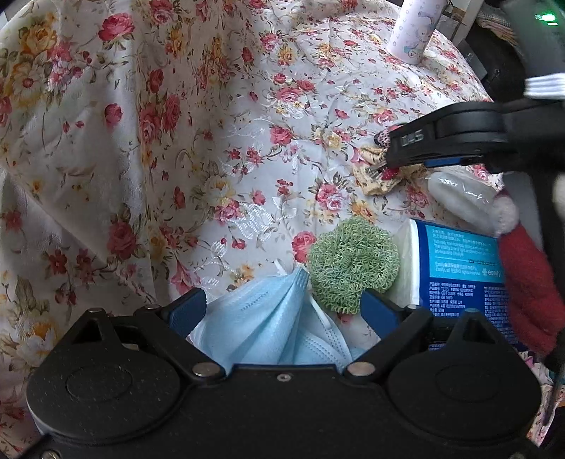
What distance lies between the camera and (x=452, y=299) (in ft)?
0.439

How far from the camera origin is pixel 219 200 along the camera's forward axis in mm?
214

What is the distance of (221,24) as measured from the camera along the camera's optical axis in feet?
0.679

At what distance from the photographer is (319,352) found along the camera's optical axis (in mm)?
139

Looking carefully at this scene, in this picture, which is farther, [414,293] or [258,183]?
[258,183]

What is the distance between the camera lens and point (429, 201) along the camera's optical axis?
0.227 metres

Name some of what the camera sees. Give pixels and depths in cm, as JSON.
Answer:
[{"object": "blue tissue pack", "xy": [459, 268], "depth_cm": 14.1}, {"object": "green knitted scrubber", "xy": [353, 265], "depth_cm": 15.4}]

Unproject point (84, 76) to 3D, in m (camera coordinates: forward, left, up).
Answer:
(0.091, 0.106, 0.082)

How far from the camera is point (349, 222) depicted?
16.4cm

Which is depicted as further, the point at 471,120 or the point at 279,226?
the point at 279,226

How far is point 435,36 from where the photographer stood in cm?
41.8

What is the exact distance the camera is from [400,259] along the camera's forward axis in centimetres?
16.0

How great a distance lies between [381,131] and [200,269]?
0.224m

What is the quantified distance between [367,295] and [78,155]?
163 mm

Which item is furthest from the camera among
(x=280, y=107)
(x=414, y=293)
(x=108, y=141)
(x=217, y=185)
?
(x=280, y=107)

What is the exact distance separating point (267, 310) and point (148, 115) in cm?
14.1

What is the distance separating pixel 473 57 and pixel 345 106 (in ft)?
3.071

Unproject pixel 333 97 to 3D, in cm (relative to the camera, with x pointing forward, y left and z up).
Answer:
(27.0, -5.5, 15.1)
